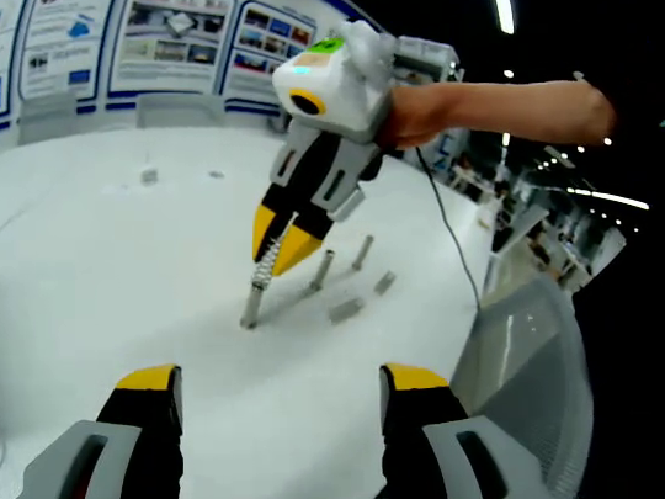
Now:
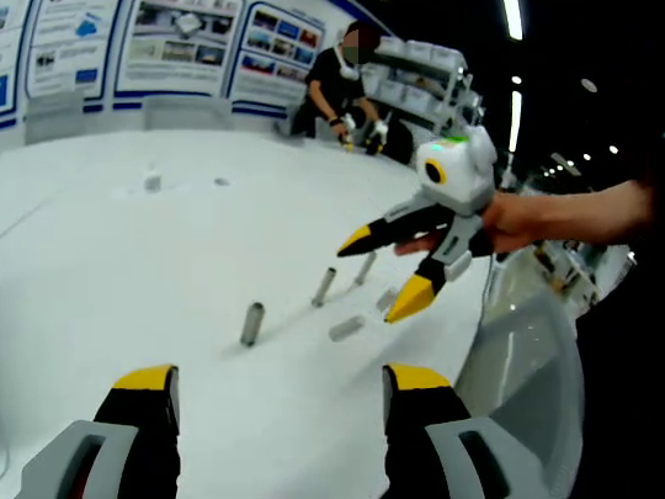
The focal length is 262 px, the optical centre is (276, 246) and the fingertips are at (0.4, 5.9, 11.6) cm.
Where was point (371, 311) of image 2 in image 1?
[369, 293]
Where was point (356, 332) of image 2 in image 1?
[356, 315]
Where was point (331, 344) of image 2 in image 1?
[331, 327]
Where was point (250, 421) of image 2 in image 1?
[252, 407]
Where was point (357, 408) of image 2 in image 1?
[358, 395]
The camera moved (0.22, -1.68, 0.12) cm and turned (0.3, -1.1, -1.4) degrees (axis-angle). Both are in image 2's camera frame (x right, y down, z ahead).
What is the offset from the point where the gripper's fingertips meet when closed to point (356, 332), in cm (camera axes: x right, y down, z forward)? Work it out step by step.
Match in image 1: (356, 315)
Lens distortion: too large to triangulate
Depth by eye ≈ 30.8 cm
Right of the camera ≈ 10.2 cm
Down from the camera ≈ 11.0 cm
Offset = (right, down, depth) − fingertips = (10.2, 11.0, 30.8) − (0.4, 5.9, 11.6) = (9.8, 5.1, 19.2) cm
Between the fingers? no
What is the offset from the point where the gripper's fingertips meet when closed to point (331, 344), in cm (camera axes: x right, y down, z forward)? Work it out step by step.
Match in image 1: (331, 327)
Lens distortion: too large to triangulate
Depth by eye ≈ 28.5 cm
Right of the camera ≈ 6.5 cm
Down from the camera ≈ 11.4 cm
Offset = (right, down, depth) − fingertips = (6.5, 11.4, 28.5) − (0.4, 5.9, 11.6) = (6.1, 5.5, 16.9) cm
Between the fingers? no
